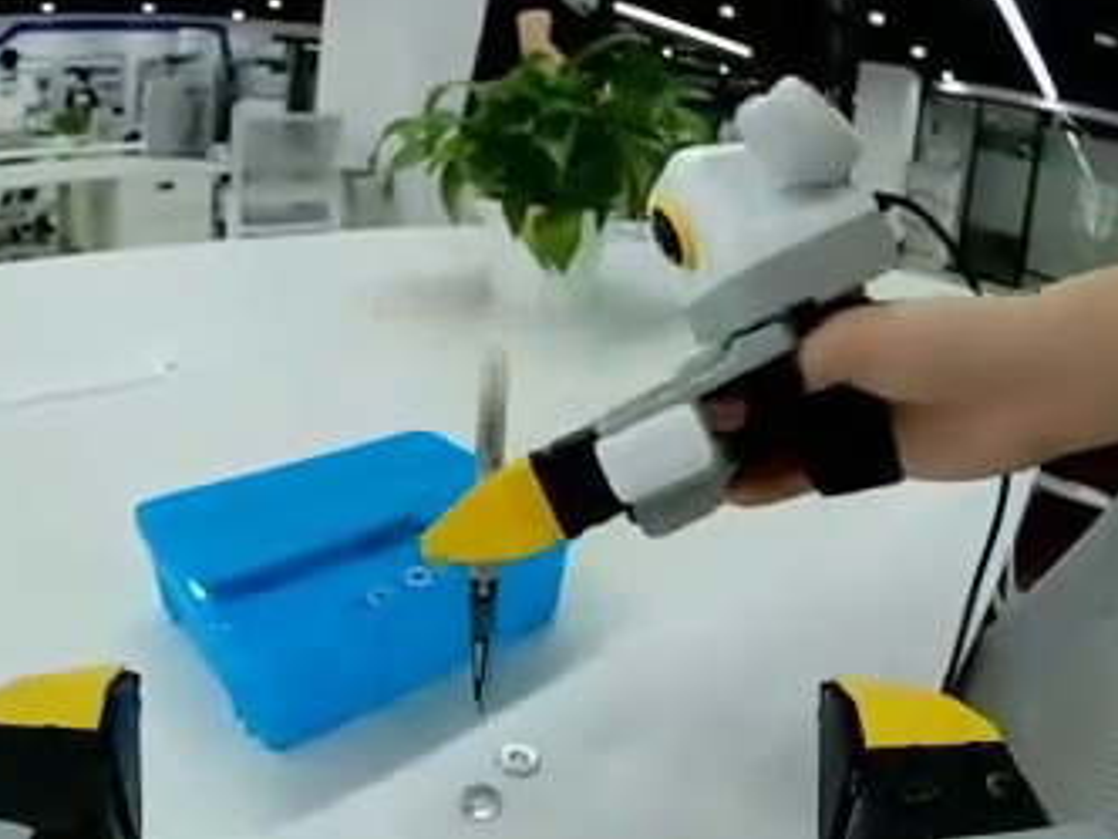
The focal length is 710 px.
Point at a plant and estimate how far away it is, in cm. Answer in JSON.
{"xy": [564, 143], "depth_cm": 70.5}
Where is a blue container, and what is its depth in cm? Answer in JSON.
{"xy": [294, 574], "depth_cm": 32.3}
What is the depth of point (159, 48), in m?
4.885
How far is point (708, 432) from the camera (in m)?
0.193
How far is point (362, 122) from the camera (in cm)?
342.4
